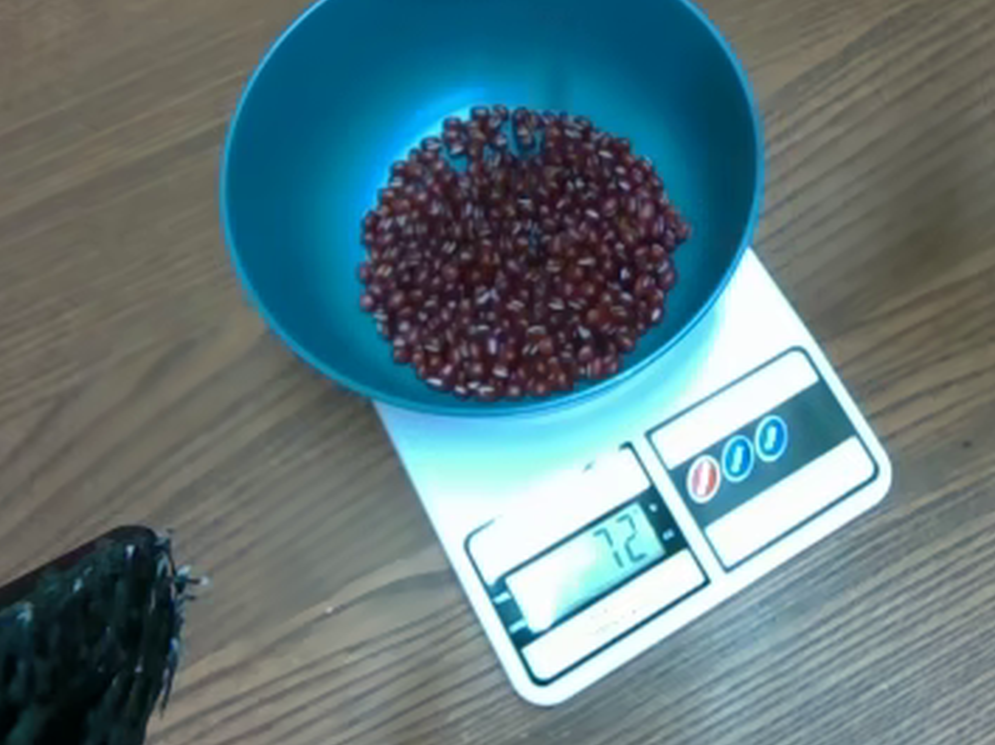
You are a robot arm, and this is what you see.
- left or right for the blue bowl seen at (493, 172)
Answer in a sentence.
- To center on the blue bowl, the arm must translate left.
- Could you work out how far sideways the hand has to go to line up with the white scale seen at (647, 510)? Answer in a sentence.
- The left/right displacement of the white scale relative to the tool tip is 1.0 centimetres right.
- How far must I push the gripper forward so the fingertips line up with the blue bowl? Answer in a sentence.
- Only counting the approach direction, the blue bowl is forward of the fingertip plane by 25.2 centimetres.
- How much more forward travel do the fingers need to be level with the white scale? Answer in a sentence.
- Moving straight along its axis, the tool tip reaches the level of the white scale after 17.7 centimetres.
